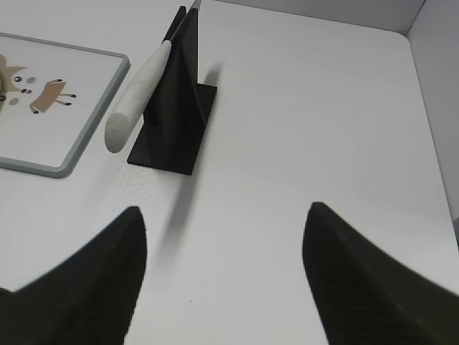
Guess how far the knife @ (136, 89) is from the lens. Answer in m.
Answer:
0.281 m
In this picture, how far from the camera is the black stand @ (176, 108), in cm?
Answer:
39.5 cm
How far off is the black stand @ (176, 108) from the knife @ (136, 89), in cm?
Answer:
11.6 cm
